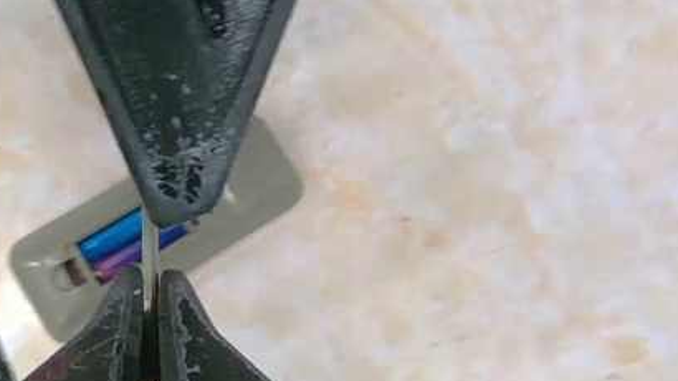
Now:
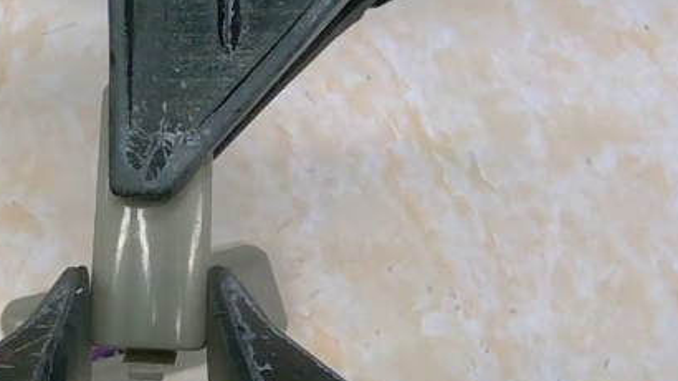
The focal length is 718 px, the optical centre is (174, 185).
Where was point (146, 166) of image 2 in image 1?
moved
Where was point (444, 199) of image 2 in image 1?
[440, 3]
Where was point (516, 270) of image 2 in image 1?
[535, 55]
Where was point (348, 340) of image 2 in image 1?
[372, 180]
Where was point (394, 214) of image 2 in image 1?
[389, 35]
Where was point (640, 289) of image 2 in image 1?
[676, 35]
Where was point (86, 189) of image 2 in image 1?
[59, 108]
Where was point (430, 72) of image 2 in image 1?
out of view
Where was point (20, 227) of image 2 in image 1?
[3, 167]
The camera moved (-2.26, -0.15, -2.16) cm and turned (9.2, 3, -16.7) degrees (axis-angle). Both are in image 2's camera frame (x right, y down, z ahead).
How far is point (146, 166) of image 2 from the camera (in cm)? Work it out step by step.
In image 1: it moved, so can't triangulate
Depth by eye ≈ 13.9 cm
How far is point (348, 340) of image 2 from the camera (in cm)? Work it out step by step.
In image 1: (372, 180)
Lens distortion: small
Without the rotation = (372, 180) rotated by (-9.2, -3, 16.7) degrees = (312, 346)
Parallax in x = 312 - 348 = -36 px
Pixels from centre = 312 - 174 = 138 px
Depth = (focal length * move right - pixels from centre * move ahead) / parallax = (718 * (-2.26) - 138 * (-2.16)) / (-36) = (-1622.68 - (-298.08)) / (-36) = -1324.6 / (-36) = 36.8 cm
